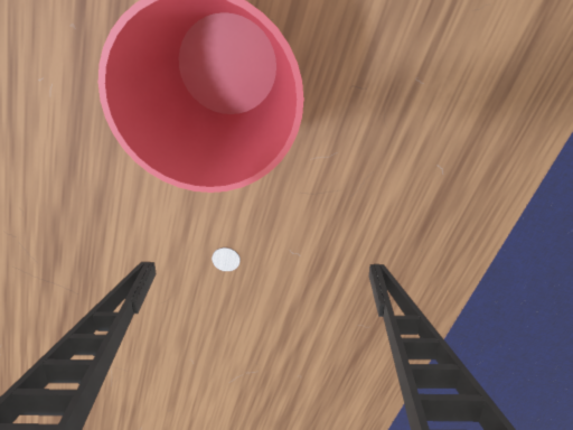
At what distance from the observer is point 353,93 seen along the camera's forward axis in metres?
0.284

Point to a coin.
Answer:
(226, 259)

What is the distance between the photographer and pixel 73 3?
0.266 meters

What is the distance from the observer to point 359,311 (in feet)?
1.195

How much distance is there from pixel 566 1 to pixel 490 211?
131 millimetres

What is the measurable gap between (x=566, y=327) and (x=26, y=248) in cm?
144.5

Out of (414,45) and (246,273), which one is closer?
(414,45)

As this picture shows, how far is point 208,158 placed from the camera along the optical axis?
248 millimetres

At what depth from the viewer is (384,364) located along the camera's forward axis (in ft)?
1.279

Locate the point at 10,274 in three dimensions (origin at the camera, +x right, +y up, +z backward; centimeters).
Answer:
(-21.4, -4.6, -36.1)

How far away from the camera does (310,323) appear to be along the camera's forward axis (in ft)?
1.219

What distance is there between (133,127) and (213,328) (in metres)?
0.204

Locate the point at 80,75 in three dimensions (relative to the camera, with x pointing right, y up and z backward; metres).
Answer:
(-0.127, 0.085, -0.285)

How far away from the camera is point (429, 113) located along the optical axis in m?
0.288

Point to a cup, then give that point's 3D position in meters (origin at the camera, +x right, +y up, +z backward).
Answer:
(200,92), at (-0.052, 0.075, -0.283)

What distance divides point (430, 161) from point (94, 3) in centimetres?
22.4

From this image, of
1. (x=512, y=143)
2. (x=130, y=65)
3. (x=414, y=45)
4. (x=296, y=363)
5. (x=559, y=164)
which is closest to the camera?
(x=130, y=65)

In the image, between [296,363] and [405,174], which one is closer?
[405,174]

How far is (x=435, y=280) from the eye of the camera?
347 millimetres
